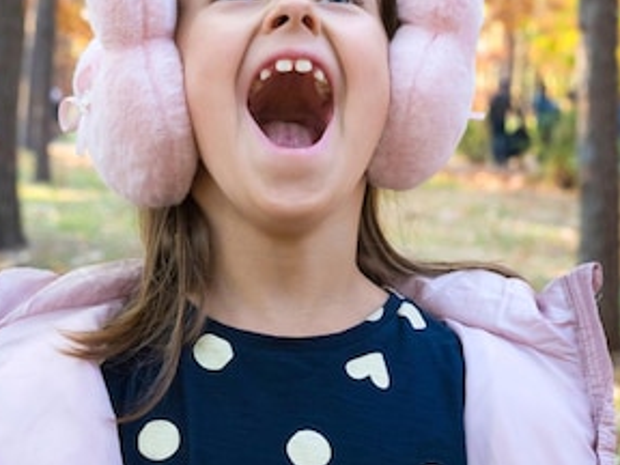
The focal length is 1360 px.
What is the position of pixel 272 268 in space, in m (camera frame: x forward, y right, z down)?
(1.90, -0.05, 0.05)

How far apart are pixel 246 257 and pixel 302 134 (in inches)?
7.6

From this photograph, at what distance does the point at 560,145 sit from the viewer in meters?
20.4

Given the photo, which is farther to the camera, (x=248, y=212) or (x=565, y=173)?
(x=565, y=173)

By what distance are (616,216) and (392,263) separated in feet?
20.7

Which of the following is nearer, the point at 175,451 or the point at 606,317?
the point at 175,451

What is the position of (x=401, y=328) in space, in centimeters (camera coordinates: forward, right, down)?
(197, 13, 14)

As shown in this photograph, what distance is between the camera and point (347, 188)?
1.83m

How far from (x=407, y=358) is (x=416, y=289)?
9.5 inches

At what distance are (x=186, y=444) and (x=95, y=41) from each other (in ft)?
2.02

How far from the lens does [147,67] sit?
6.09 feet

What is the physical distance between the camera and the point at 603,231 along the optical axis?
8.23m

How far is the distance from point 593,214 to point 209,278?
6542mm

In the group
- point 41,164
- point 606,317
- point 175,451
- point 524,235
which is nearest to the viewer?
point 175,451

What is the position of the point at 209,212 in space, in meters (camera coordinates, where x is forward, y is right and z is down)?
(1.95, -0.14, -0.03)

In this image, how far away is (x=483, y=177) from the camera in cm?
2308

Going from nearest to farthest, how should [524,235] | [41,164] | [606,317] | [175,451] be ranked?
[175,451]
[606,317]
[524,235]
[41,164]

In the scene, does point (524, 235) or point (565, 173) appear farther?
point (565, 173)

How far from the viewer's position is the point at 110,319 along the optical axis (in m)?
1.95

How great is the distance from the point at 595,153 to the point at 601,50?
2.04ft

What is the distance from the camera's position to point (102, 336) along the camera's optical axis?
1.85 m

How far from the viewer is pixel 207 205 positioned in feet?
6.40

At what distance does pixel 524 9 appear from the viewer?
25.6 m
